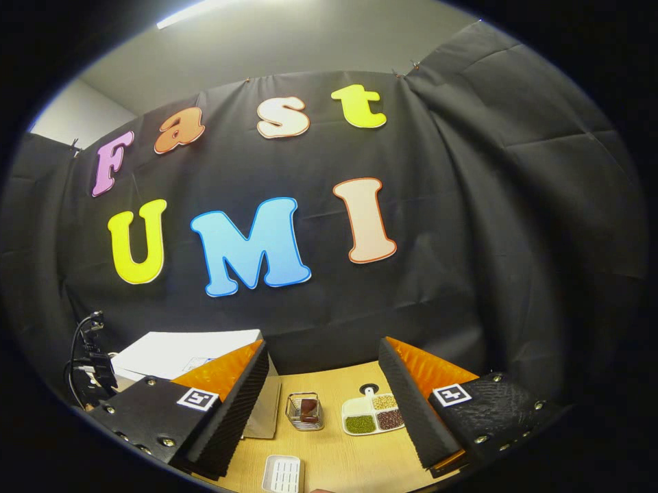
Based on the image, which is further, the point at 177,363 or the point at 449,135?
the point at 449,135

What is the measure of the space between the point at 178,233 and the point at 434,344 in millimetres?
982

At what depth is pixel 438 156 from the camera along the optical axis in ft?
2.257

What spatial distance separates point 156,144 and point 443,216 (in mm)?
1124

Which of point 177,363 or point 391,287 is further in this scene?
point 391,287

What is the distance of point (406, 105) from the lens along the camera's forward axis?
710mm

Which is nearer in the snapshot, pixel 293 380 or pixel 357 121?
pixel 293 380

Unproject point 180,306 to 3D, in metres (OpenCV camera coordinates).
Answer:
(-0.503, 0.230, 0.595)

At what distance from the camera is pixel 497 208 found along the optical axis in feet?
1.800

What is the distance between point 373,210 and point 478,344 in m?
0.687

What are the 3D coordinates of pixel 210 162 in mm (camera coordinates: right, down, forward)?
(-399, -328, 619)

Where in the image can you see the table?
[348,459]

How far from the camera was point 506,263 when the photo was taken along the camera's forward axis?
53.5cm

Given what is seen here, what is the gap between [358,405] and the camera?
398mm

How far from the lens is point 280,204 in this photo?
669mm

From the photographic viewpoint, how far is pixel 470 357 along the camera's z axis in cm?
58.4

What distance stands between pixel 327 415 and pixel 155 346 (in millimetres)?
502

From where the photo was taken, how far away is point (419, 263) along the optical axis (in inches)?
28.04

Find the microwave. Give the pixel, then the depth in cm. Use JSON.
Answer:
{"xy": [183, 353], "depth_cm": 37.7}
